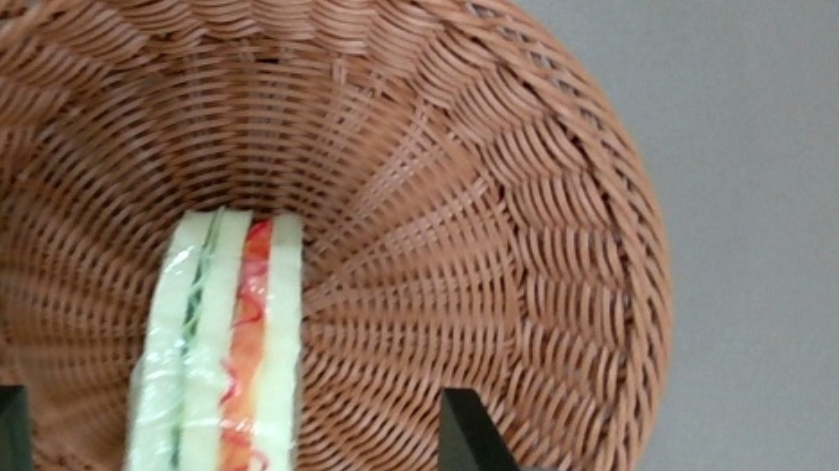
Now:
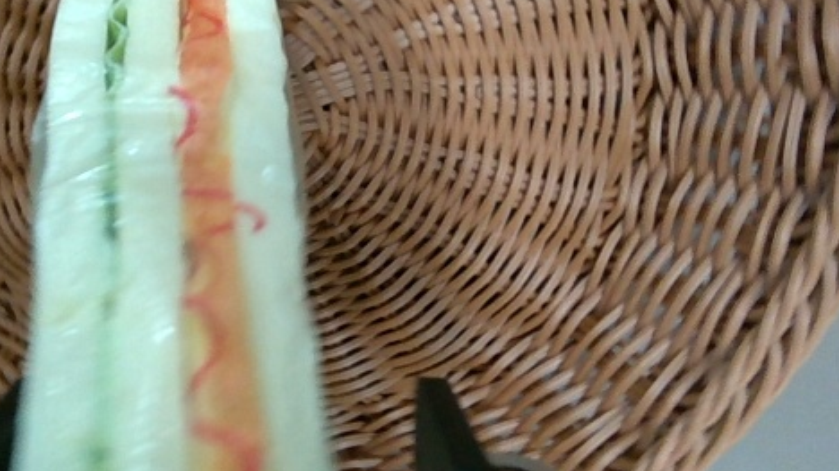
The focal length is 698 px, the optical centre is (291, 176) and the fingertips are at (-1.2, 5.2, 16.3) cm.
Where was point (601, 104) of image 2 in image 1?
[491, 286]
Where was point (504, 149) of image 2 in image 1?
[431, 326]
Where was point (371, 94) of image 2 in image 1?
[345, 303]
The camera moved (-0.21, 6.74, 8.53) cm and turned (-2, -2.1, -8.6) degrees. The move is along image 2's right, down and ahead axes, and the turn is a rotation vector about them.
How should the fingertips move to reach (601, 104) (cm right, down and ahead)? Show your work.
Same point in image 1: (491, 286)
Lens distortion: small
Without the rotation = (491, 286) rotated by (2, 2.1, 8.6) degrees = (501, 293)
Parallax in y = 293 − 104 = 189 px
Pixels from centre = 293 − 176 = 117 px
Depth = (focal length × move down − pixels from centre × move ahead) / parallax = (698 × 6.74 − 117 × 8.53) / 189 = (4704.52 − 998.01) / 189 = 3706.51 / 189 = 19.6 cm
Right of the camera = (x − centre x) × depth / focal length = (601 − 291) × 19.6 / 698 = 8.7 cm
Down from the camera = (y − centre y) × depth / focal length = (104 − 176) × 19.6 / 698 = -2.0 cm
From the fingertips = (right, down, depth) − fingertips = (8.7, -2.0, 19.6) − (-1.2, 5.2, 16.3) = (9.9, -7.2, 3.3) cm
Would the fingertips close on that exact spot? no
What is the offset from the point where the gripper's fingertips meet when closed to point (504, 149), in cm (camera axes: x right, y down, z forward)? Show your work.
Same point in image 1: (431, 326)
Lens distortion: small
Without the rotation = (431, 326) rotated by (2, 2.1, 8.6) degrees = (434, 323)
Parallax in y = 323 − 149 = 174 px
Pixels from centre = 323 − 176 = 147 px
Depth = (focal length × move down − pixels from centre × move ahead) / parallax = (698 × 6.74 − 147 × 8.53) / 174 = (4704.52 − 1253.91) / 174 = 3450.61 / 174 = 19.8 cm
Right of the camera = (x − centre x) × depth / focal length = (504 − 291) × 19.8 / 698 = 6.0 cm
Down from the camera = (y − centre y) × depth / focal length = (149 − 176) × 19.8 / 698 = -0.8 cm
From the fingertips = (right, down, depth) − fingertips = (6.0, -0.8, 19.8) − (-1.2, 5.2, 16.3) = (7.2, -6.0, 3.5) cm
Would the fingertips close on that exact spot? no
